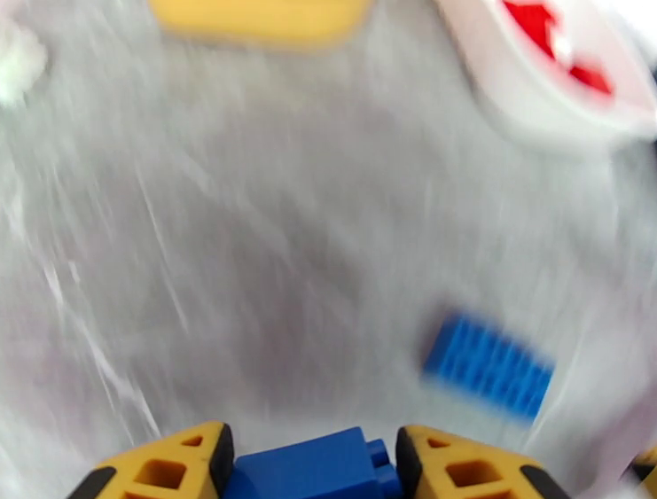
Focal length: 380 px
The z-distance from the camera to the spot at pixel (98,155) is 17.0 cm.
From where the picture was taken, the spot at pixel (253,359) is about 15.7 cm away.
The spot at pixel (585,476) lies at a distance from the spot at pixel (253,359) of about 22.6 cm.
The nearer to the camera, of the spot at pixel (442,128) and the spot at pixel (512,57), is the spot at pixel (512,57).
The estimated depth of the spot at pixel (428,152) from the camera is 19.3 cm.
